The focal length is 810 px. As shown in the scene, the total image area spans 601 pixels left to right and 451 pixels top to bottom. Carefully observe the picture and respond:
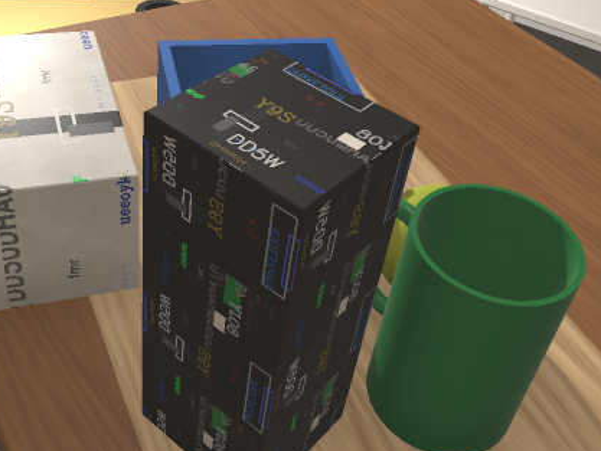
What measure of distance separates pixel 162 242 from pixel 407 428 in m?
0.172

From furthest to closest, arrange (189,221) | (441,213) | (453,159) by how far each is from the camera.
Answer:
(453,159), (441,213), (189,221)

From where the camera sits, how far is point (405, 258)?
1.233 feet

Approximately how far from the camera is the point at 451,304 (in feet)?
1.160

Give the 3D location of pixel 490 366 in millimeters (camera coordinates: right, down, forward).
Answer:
(86, 64, 370)

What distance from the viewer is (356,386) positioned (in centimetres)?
44.4

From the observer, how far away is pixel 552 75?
28.66 inches

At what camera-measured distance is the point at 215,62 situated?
56.2cm

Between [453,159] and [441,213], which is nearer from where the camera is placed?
[441,213]

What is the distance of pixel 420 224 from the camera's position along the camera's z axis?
395 mm

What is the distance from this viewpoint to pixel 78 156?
1.387ft

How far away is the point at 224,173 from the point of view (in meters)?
0.276

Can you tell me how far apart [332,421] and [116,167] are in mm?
172

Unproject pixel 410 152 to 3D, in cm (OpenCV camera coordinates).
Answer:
(4.2, -2.8, 30.9)

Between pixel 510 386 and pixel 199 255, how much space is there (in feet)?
0.555

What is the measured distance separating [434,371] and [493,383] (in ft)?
0.090
